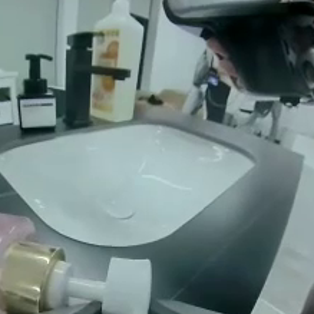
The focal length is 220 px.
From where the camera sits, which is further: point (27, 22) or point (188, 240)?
point (27, 22)

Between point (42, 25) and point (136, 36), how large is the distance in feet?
9.648

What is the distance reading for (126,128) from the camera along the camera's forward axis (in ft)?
1.602

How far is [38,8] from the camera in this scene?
2367mm

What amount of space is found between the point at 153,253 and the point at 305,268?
4.505 ft

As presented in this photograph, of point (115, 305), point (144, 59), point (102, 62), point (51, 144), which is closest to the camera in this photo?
point (115, 305)

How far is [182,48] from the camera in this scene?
185.71 inches

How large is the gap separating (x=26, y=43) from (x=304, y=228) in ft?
11.064

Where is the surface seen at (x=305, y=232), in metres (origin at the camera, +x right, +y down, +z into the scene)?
(0.841, 0.385, 1.067)

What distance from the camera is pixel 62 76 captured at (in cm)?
292.0

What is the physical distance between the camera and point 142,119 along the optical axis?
58.5cm

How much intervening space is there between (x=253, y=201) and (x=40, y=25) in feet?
10.849

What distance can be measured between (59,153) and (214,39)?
0.259m

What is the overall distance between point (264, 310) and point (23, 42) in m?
3.620

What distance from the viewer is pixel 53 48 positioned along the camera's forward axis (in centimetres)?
275.5

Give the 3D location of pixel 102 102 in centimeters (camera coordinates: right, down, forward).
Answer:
(-12.3, -13.0, 49.6)

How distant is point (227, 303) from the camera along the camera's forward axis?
0.400 ft

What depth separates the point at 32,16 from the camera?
234.9 cm

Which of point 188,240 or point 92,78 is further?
point 92,78

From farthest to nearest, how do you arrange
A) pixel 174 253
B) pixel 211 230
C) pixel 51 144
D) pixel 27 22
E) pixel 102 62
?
1. pixel 27 22
2. pixel 102 62
3. pixel 51 144
4. pixel 211 230
5. pixel 174 253

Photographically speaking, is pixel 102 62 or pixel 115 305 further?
pixel 102 62

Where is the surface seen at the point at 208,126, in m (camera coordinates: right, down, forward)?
(0.151, -0.089, 0.646)

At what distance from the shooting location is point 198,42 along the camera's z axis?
16.698 ft
